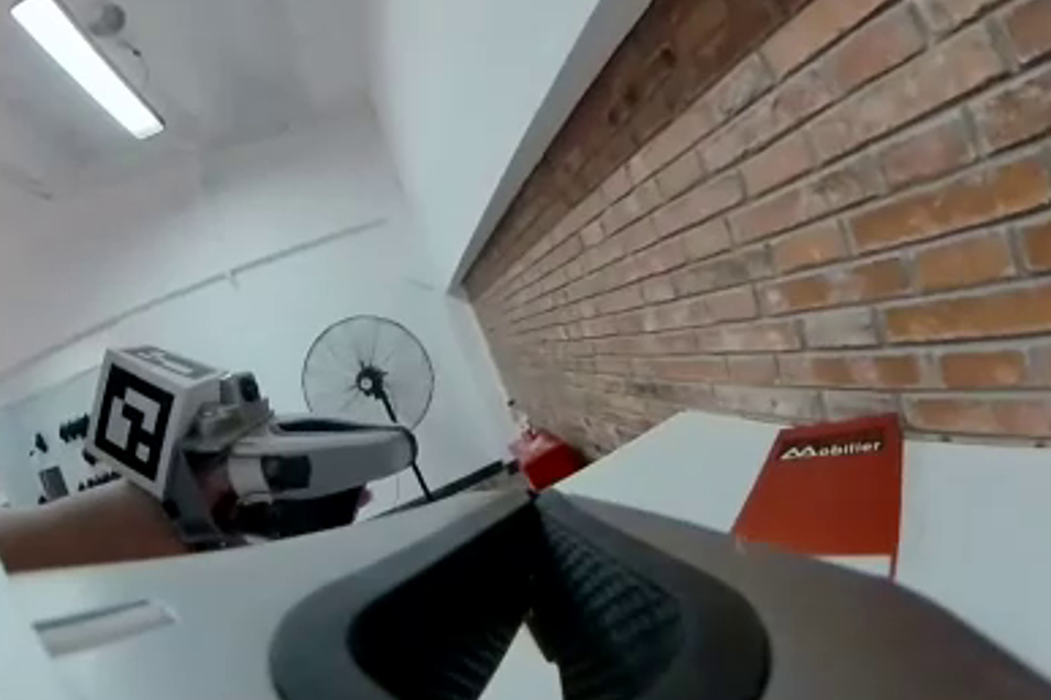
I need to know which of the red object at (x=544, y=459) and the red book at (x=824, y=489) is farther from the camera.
The red object, it's more distant.
